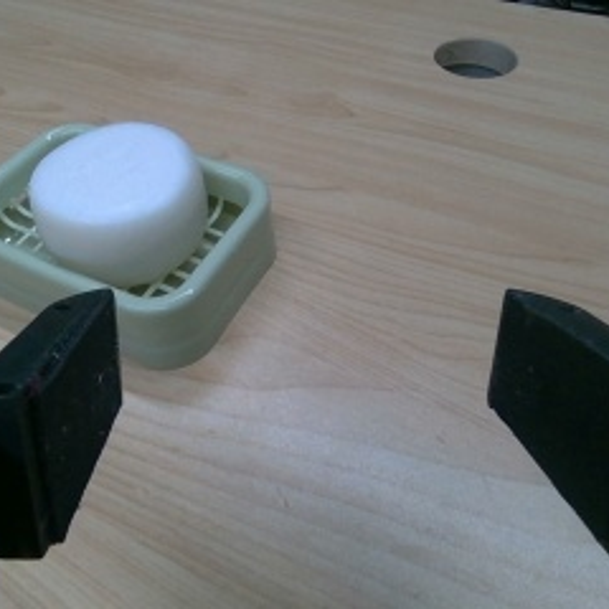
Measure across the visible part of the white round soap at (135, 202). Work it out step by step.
Actual span ≈ 6.2 cm
Opposite edges: (36, 219), (203, 191)
Span in pixels = √((203 − 36)² + (219 − 191)²) = 169 px
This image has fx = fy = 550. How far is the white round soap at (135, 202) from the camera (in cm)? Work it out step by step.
Depth = focal length × actual span ÷ span in pixels = 550 × 6.2 ÷ 169 = 20.2 cm
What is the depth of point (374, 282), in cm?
23.0
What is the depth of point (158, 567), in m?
0.165
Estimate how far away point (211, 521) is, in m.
0.173
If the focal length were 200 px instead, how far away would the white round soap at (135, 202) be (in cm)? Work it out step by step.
Depth = focal length × actual span ÷ span in pixels = 200 × 6.2 ÷ 169 = 7.3 cm
